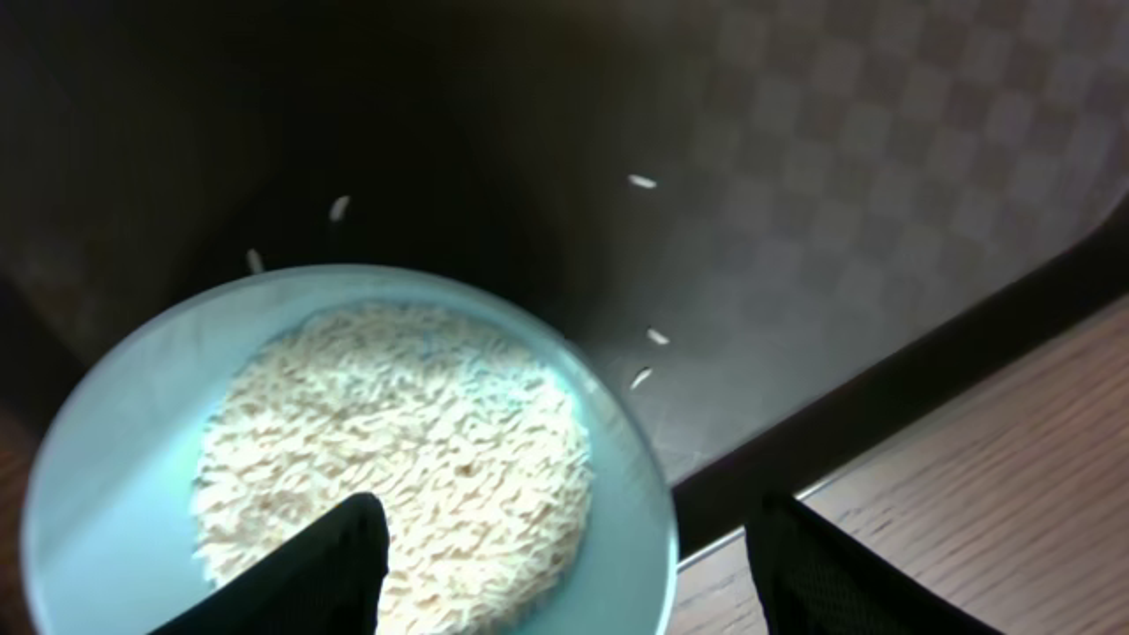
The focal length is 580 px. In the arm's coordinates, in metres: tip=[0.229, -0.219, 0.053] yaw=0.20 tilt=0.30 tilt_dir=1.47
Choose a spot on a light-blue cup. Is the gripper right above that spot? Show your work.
Light-blue cup: at (112, 567)
Where the gripper would land: (548, 420)
Error right in the image ≈ -0.088 m
Error up in the image ≈ -0.019 m
Image right, in the arm's axes = (cos(yaw), sin(yaw)) = (cos(0.20), sin(0.20)) = (0.980, 0.199)
Image up, in the arm's axes = (-sin(yaw), cos(yaw)) = (-0.199, 0.980)
Move = error right · image right + error up · image up = -0.088 · (0.980, 0.199) + (-0.019) · (-0.199, 0.980) = (-0.082, -0.036) m
New position = tip + move = (0.229, -0.219) + (-0.082, -0.036) = (0.147, -0.255) m
Distance to move = √((-0.082)² + (-0.036)²) = 0.090 m
Lined up (within 0.02 m)? 0.090 ≥ 0.02, so no
